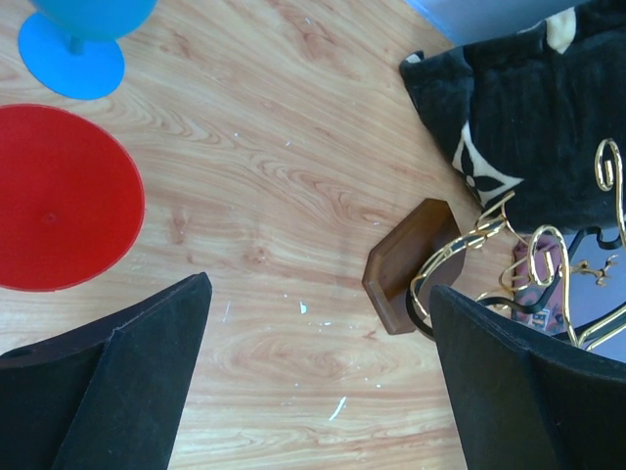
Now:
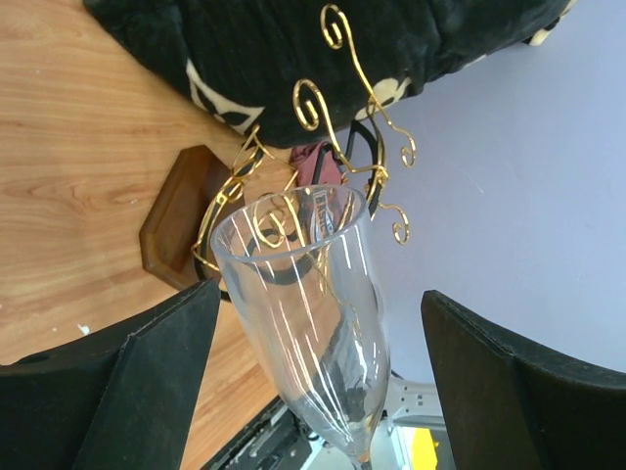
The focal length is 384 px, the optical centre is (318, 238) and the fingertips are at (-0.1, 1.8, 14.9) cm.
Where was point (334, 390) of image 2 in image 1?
out of view
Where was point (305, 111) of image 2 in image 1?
[604, 169]
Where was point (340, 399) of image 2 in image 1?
out of view
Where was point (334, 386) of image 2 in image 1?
out of view
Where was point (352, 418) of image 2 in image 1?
out of view
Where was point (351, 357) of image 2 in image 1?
out of view
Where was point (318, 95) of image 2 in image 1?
[618, 159]
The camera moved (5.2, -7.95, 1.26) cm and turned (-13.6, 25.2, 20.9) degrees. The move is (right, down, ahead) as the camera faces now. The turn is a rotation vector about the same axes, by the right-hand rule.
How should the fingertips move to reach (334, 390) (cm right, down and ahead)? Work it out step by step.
Same point in image 1: out of view, so can't triangulate
Depth ≈ 13.2 cm
Right of the camera = (x - centre x) · depth / focal length = (334 - 318) · 13.2 / 384 = 0.5 cm
Down from the camera = (y - centre y) · depth / focal length = (390 - 238) · 13.2 / 384 = 5.2 cm
From the fingertips = (right, down, depth) - fingertips = (0.5, 5.2, 13.2) - (-0.1, 1.8, 14.9) = (0.6, 3.4, -1.7) cm
Between the fingers? maybe
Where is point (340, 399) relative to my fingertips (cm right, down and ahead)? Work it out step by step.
Same point in image 1: out of view, so can't triangulate
Depth ≈ 13.5 cm
Right of the camera = (x - centre x) · depth / focal length = (340 - 318) · 13.5 / 384 = 0.8 cm
Down from the camera = (y - centre y) · depth / focal length = (399 - 238) · 13.5 / 384 = 5.7 cm
From the fingertips = (right, down, depth) - fingertips = (0.8, 5.7, 13.5) - (-0.1, 1.8, 14.9) = (0.9, 3.9, -1.4) cm
Between the fingers? maybe
